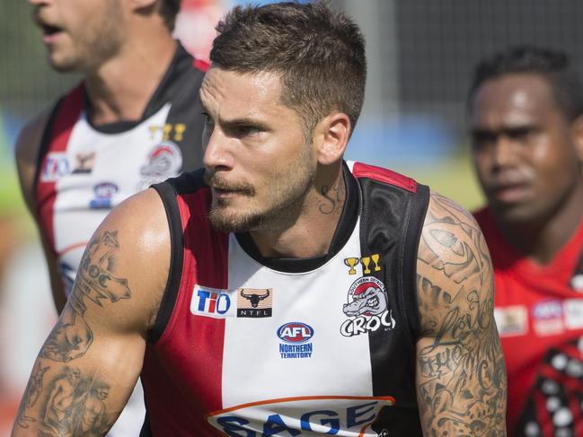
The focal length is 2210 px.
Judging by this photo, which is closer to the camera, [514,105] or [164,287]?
[164,287]

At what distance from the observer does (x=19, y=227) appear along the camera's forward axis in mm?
18578

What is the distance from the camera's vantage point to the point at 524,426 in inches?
395

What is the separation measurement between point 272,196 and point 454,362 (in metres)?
0.80

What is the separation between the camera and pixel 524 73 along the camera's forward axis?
37.7ft

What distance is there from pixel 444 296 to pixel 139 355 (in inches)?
38.6

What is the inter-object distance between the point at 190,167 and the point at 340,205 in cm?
186

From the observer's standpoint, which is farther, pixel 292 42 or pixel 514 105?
pixel 514 105

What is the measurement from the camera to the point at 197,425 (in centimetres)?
747

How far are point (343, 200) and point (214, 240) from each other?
1.59 feet

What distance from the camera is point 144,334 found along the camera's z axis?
7016mm

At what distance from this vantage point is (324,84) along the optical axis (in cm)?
714

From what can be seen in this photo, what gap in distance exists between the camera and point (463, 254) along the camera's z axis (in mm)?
7062

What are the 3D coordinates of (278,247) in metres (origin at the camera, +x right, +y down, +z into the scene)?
(-0.04, 0.10, 7.31)

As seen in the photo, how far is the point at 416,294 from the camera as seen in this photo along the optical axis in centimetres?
705

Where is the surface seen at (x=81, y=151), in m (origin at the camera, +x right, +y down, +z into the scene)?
(-0.92, -0.30, 9.68)

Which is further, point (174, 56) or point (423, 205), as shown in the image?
point (174, 56)

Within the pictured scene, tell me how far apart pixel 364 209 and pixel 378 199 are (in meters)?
0.06

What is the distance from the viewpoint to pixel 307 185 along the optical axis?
23.6 feet

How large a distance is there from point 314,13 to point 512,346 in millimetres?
3466

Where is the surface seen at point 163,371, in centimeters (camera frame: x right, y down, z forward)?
(-43, 51, 741)
